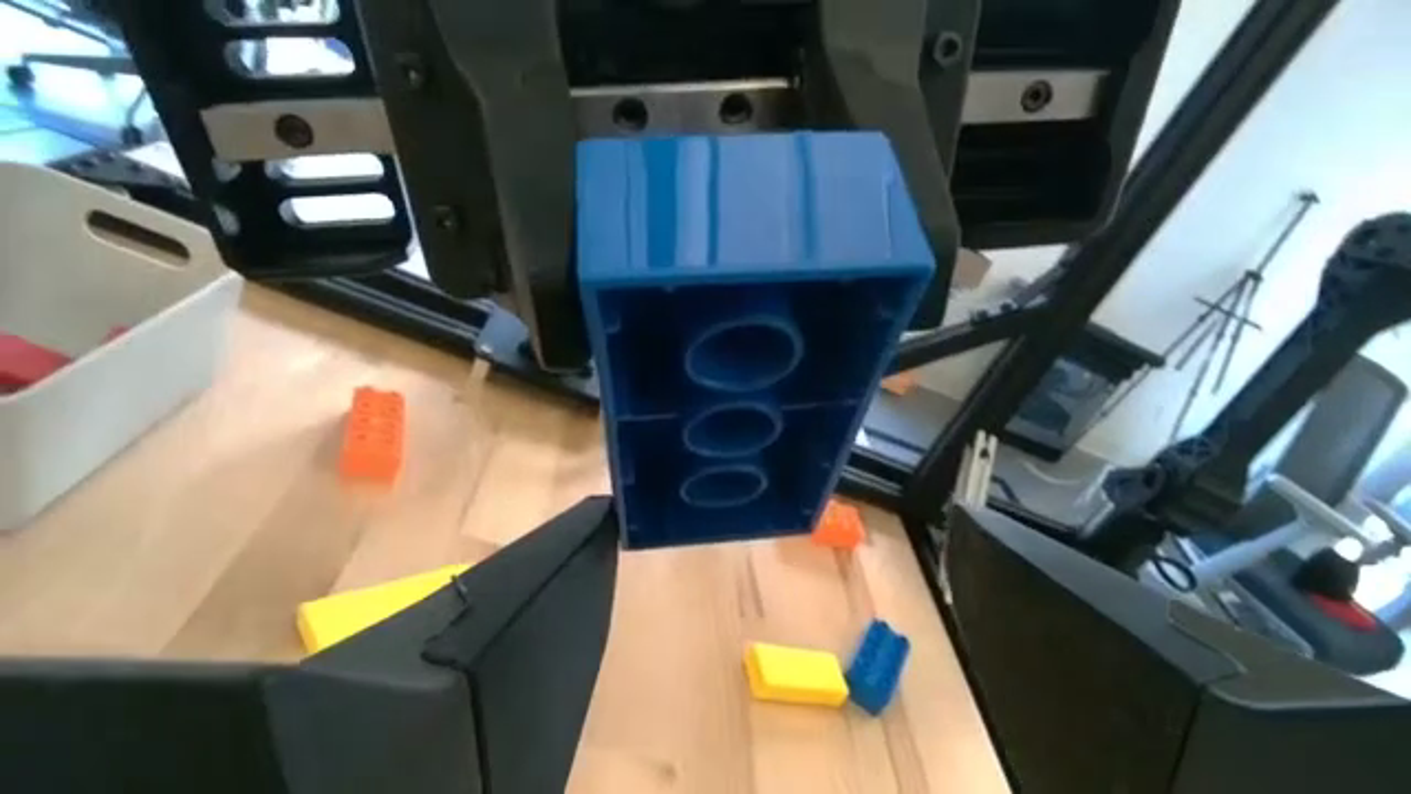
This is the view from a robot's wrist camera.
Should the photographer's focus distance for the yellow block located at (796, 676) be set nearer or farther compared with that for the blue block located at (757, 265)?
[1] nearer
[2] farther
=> 2
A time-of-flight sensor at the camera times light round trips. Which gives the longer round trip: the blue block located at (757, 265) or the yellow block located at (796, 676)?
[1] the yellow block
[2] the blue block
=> 1
